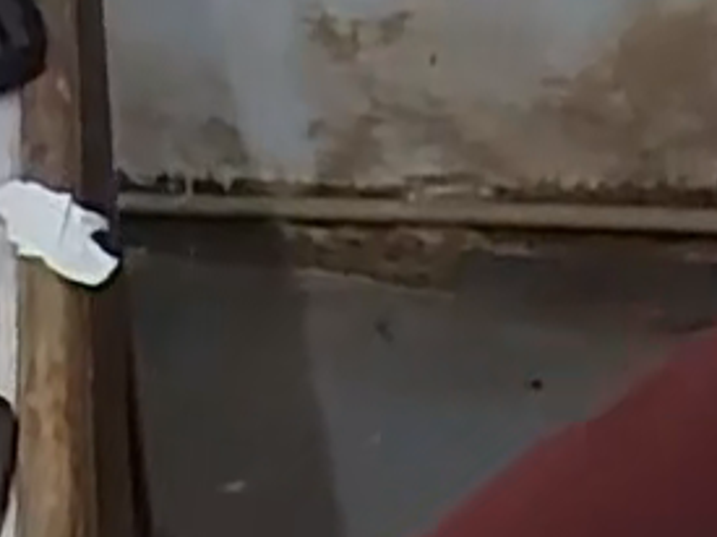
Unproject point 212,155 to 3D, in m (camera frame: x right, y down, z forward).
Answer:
(-0.149, -0.116, 1.770)

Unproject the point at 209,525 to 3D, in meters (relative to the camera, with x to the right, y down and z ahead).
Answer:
(-0.129, 0.224, 1.509)

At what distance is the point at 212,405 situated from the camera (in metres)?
1.532

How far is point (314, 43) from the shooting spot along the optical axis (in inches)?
62.03

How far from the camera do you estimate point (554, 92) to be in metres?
1.557

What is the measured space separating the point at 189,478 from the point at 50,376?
94.9cm

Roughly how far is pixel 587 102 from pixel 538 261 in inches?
8.67

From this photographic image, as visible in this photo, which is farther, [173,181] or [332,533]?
[173,181]

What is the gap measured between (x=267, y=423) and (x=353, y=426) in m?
0.084

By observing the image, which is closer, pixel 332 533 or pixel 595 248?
pixel 332 533

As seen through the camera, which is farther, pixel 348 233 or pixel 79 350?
pixel 348 233

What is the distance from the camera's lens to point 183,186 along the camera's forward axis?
5.883 feet

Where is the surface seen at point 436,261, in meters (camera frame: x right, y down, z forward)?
(0.076, -0.007, 1.747)

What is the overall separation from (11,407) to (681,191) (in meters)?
1.169

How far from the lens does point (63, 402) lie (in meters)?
0.556

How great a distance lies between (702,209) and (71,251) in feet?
3.706

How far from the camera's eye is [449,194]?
1.696 m

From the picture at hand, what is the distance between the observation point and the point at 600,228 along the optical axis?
5.550 feet

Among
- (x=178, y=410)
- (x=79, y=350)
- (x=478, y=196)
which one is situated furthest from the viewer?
(x=478, y=196)

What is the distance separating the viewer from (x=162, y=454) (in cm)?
147.2

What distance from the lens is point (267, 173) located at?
174.8cm

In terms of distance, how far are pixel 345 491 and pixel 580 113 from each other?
396mm

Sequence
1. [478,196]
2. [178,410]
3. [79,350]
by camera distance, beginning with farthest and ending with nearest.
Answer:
[478,196], [178,410], [79,350]
